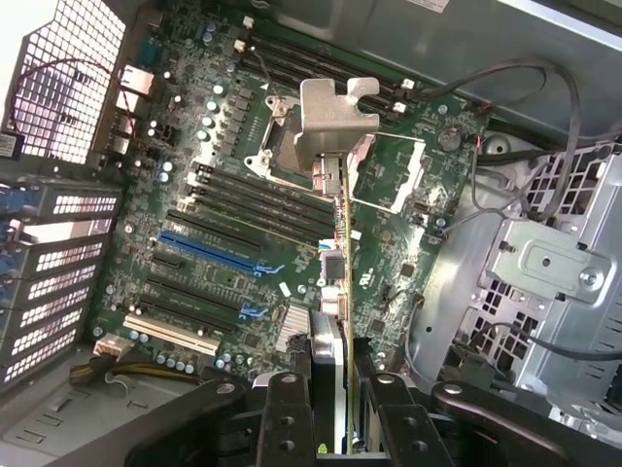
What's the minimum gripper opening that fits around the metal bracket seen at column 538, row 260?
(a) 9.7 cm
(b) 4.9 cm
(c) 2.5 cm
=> b
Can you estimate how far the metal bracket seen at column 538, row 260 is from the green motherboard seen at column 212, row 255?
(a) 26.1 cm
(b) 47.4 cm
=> a
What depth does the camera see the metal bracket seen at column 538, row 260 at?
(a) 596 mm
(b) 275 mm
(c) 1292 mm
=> b
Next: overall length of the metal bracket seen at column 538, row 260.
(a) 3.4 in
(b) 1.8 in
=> a
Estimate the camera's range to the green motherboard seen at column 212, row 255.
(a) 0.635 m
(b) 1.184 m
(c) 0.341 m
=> c
